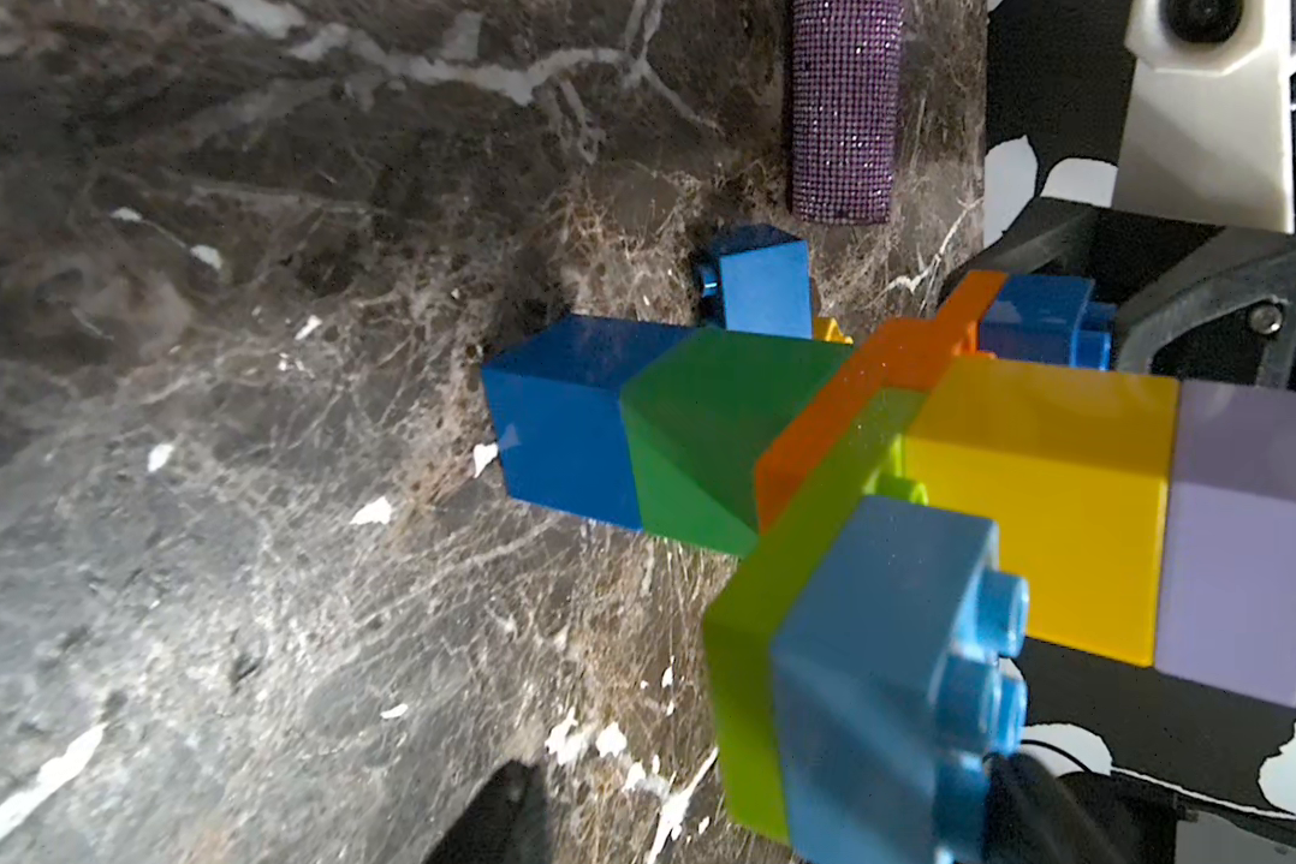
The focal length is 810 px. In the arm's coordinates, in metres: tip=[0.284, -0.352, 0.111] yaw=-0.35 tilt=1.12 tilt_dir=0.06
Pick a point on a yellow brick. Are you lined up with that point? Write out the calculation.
Yellow brick: pixel (1033, 446)
Going straight down, the gripper lands at: (753, 789)
Offset right in the picture ~ 0.047 m
Offset up in the picture ~ 0.031 m
Picture right, in the arm's axes = (cos(yaw), sin(yaw)) = (cos(-0.35), sin(-0.35)) = (0.939, -0.343)
Picture up, in the arm's axes = (-sin(yaw), cos(yaw)) = (0.343, 0.939)
Move = offset right * picture right + offset up * picture up = 0.047 * (0.939, -0.343) + 0.031 * (0.343, 0.939) = (0.055, 0.013) m
Target = tip + move = (0.284, -0.352) + (0.055, 0.013) = (0.339, -0.339) m
Length of the move = sqrt(0.055**2 + 0.013**2) = 0.057 m
Lined up (within 0.02 m)? 0.057 >= 0.02, so no
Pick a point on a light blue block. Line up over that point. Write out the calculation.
Light blue block: pixel (897, 701)
Going straight down, the gripper lands at: (753, 789)
Offset right in the picture ~ 0.000 m
Offset up in the picture ~ 0.015 m
Picture right, in the arm's axes = (cos(yaw), sin(yaw)) = (cos(-0.35), sin(-0.35)) = (0.939, -0.343)
Picture up, in the arm's axes = (-sin(yaw), cos(yaw)) = (0.343, 0.939)
Move = offset right * picture right + offset up * picture up = 0.000 * (0.939, -0.343) + 0.015 * (0.343, 0.939) = (0.005, 0.014) m
Target = tip + move = (0.284, -0.352) + (0.005, 0.014) = (0.289, -0.338) m
Length of the move = sqrt(0.005**2 + 0.014**2) = 0.015 m
Already lined up (within 0.02 m)? 0.015 < 0.02, so yes
